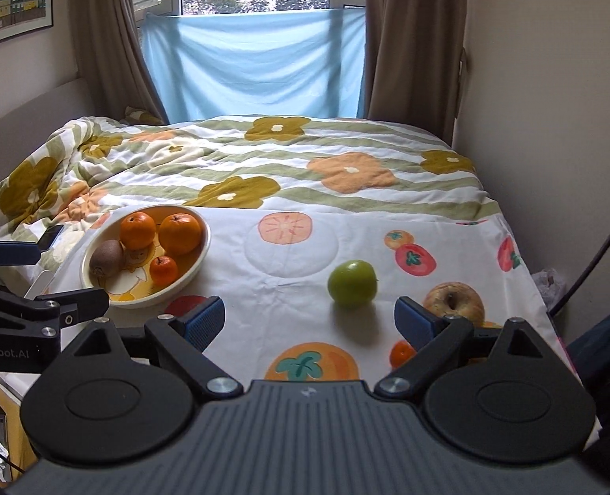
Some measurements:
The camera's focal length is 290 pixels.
Looking at this photo, would you say the spot at column 137, row 286 is nearer to the camera than the spot at column 411, row 14? True or false?

True.

Looking at this photo, would you say the spot at column 93, row 180 is nearer to the camera than the spot at column 462, row 97? True or false?

True.

Give me the depth of the spot at column 422, row 73. [millimeters] Roughly is fine. Leave out the unit.

1225

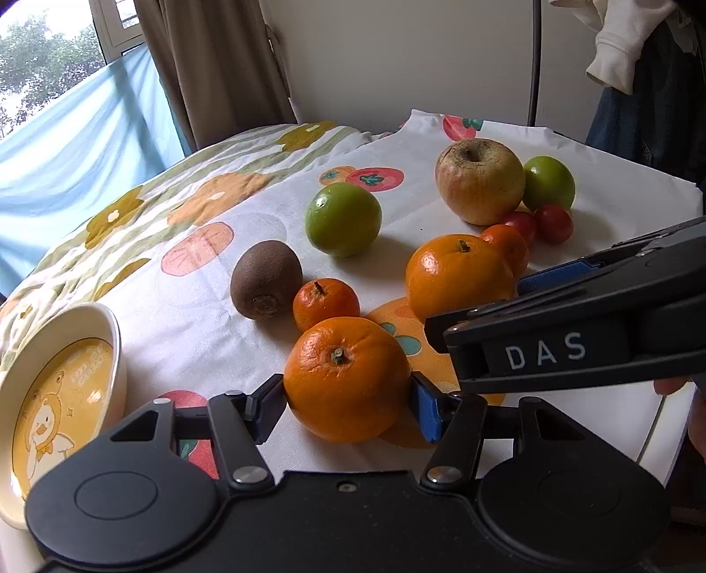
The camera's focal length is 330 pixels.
Looking at this photo, would you say the spot at column 174, row 339 is nearer to the camera than the spot at column 427, row 382? True or false?

False.

Looking at this photo, would you say the spot at column 260, row 381 is nearer to the camera than the spot at column 364, row 33? True or false?

True.

Give me the depth of the spot at column 231, row 69. [millimeters] Roughly is fine. Leave out the unit.

1111

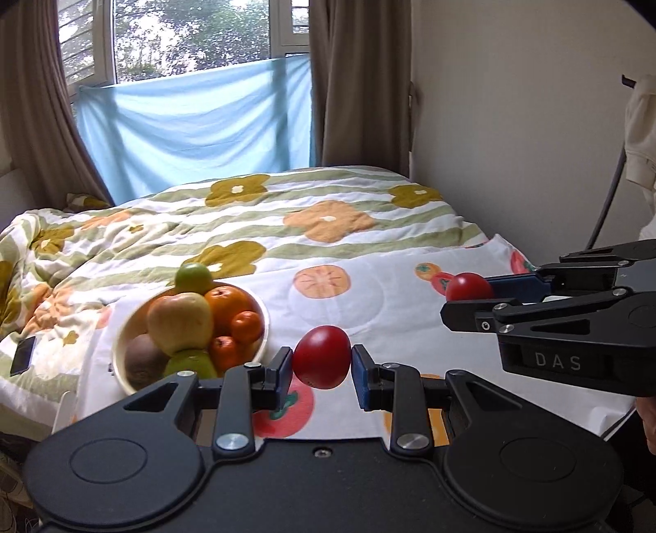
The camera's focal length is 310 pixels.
Looking at this photo, would you say the spot at column 548, row 331 is nearer to the camera than the spot at column 183, row 147? True or false?

True.

Looking at this photo, would you say the spot at column 522, row 116 is nearer to the camera than the spot at column 396, row 359? True or false?

False.

Give me the depth of the spot at column 297, row 288. [millimeters] Roughly is fine. Leave out the unit.

442

